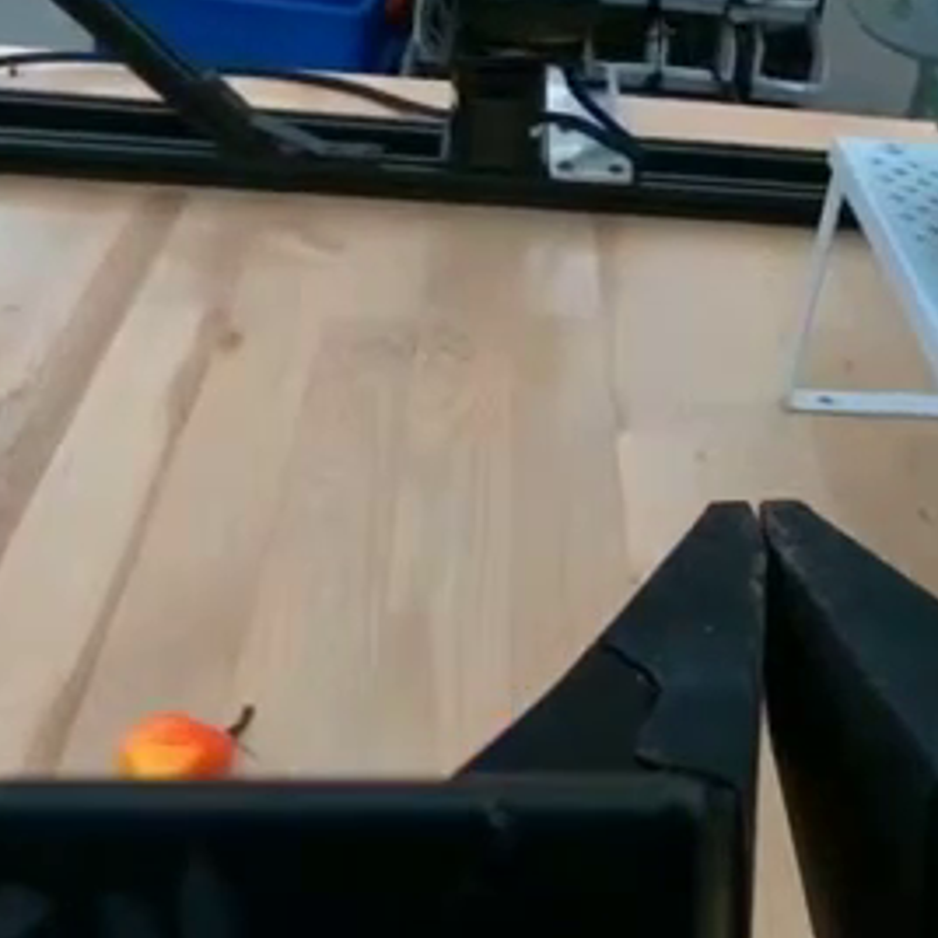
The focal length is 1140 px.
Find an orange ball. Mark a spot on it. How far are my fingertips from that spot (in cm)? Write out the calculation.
Where the fingertips would meet: pixel (752, 546), depth ~ 10.9 cm
Orange ball: pixel (173, 747), depth ~ 33.6 cm
Ahead = object depth - fingertip depth = 33.6 - 10.9 = 22.7 cm
Right of the fingertips ~ -15.0 cm
Down from the fingertips ~ 9.9 cm
Total distance = sqrt(ahead**2 + right**2 + down**2) = sqrt(22.7**2 + (-15.0)**2 + 9.9**2) = 29.0 cm
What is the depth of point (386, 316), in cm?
57.7
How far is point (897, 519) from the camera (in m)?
0.495
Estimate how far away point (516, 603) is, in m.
0.428
